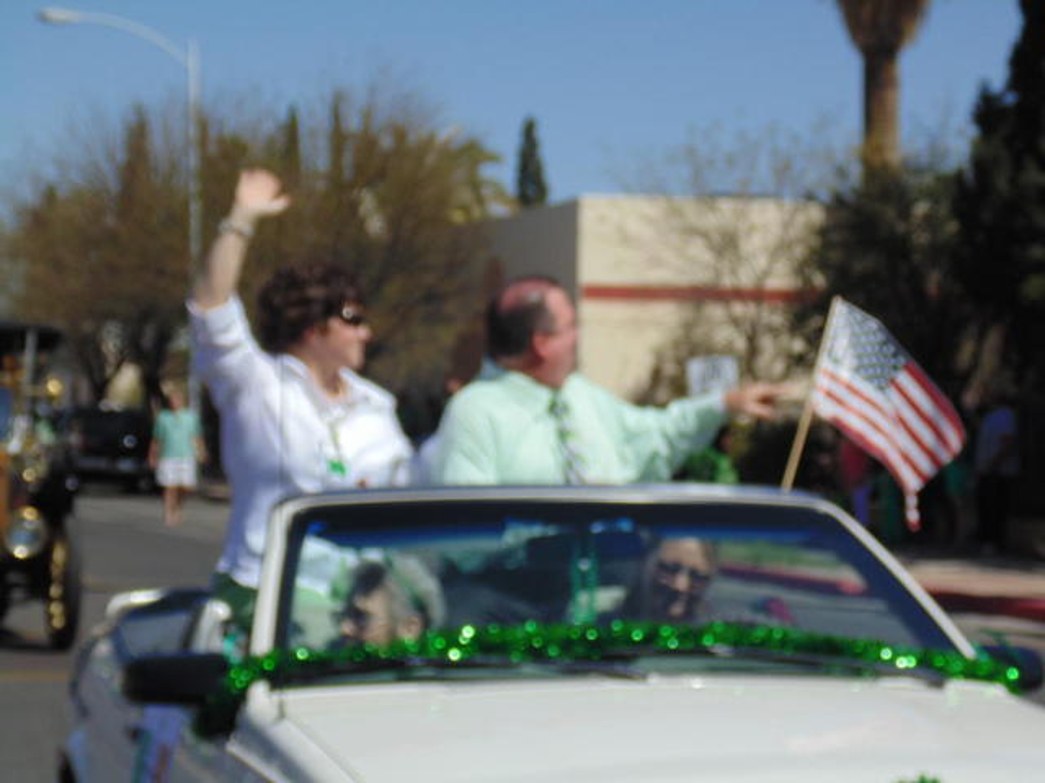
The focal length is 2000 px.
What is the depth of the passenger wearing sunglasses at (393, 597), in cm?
407.8
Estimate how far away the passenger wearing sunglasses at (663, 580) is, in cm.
417.6
